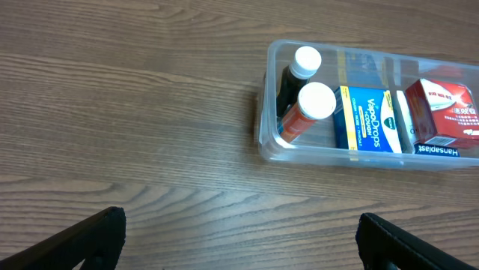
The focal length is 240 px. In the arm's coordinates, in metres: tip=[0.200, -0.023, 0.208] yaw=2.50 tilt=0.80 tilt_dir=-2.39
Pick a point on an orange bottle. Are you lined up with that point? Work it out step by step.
Orange bottle: at (303, 114)
Going straight down, the gripper lands at: (208, 219)
Gap right in the picture ≈ 0.072 m
Gap up in the picture ≈ 0.089 m
Picture right, in the arm's axes = (cos(yaw), sin(yaw)) = (cos(2.50), sin(2.50)) = (-0.801, 0.598)
Picture up, in the arm's axes = (-sin(yaw), cos(yaw)) = (-0.598, -0.801)
Move = gap right × picture right + gap up × picture up = 0.072 × (-0.801, 0.598) + 0.089 × (-0.598, -0.801) = (-0.111, -0.028) m
Target = tip + move = (0.200, -0.023) + (-0.111, -0.028) = (0.089, -0.051) m
Distance to move = √((-0.111)² + (-0.028)²) = 0.114 m
Lined up (within 0.02 m)? 0.114 ≥ 0.02, so no
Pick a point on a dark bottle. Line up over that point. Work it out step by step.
Dark bottle: at (293, 75)
Going straight down, the gripper lands at: (208, 219)
Gap right in the picture ≈ 0.081 m
Gap up in the picture ≈ 0.152 m
Picture right, in the arm's axes = (cos(yaw), sin(yaw)) = (cos(2.50), sin(2.50)) = (-0.801, 0.598)
Picture up, in the arm's axes = (-sin(yaw), cos(yaw)) = (-0.598, -0.801)
Move = gap right × picture right + gap up × picture up = 0.081 × (-0.801, 0.598) + 0.152 × (-0.598, -0.801) = (-0.156, -0.073) m
Target = tip + move = (0.200, -0.023) + (-0.156, -0.073) = (0.044, -0.096) m
Distance to move = √((-0.156)² + (-0.073)²) = 0.172 m
Lined up before the move (within 0.02 m)? 0.172 ≥ 0.02, so no
